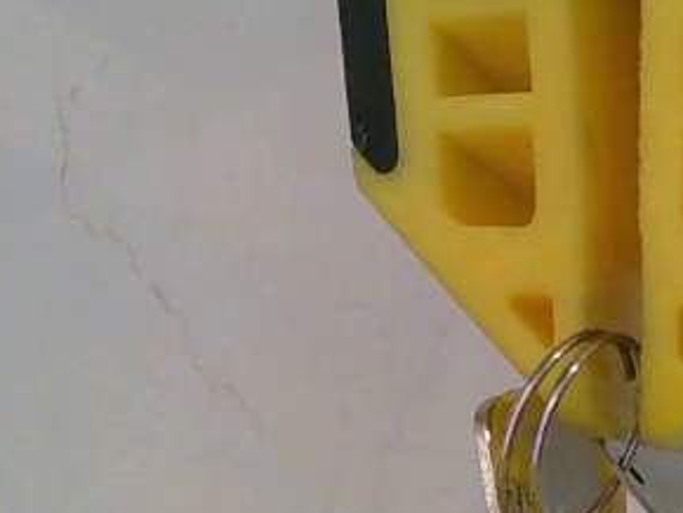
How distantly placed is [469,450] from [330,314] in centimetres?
8.0

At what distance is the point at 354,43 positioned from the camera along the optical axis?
0.101 meters

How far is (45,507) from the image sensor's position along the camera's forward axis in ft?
1.381

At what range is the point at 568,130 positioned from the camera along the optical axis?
8.9 centimetres

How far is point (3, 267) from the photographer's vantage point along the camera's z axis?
0.481 metres

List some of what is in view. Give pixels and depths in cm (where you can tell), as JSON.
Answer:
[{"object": "small silver metal keyring", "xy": [552, 445]}, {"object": "pale marbled desk", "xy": [60, 288], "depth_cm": 45.3}]

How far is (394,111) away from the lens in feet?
0.326

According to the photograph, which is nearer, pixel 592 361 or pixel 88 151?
pixel 592 361

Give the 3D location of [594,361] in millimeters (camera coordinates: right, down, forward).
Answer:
(26, 11, 93)

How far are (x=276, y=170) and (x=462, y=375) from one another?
0.416 feet

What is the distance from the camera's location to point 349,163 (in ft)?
1.228

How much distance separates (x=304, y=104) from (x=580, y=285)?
1.034ft

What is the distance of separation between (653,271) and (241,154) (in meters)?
0.335

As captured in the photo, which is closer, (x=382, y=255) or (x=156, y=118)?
(x=382, y=255)

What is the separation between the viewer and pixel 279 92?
1.334 ft

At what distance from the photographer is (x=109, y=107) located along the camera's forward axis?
0.468 metres

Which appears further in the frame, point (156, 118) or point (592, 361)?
point (156, 118)

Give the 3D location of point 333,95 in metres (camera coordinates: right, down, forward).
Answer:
(-0.003, -0.066, 0.389)
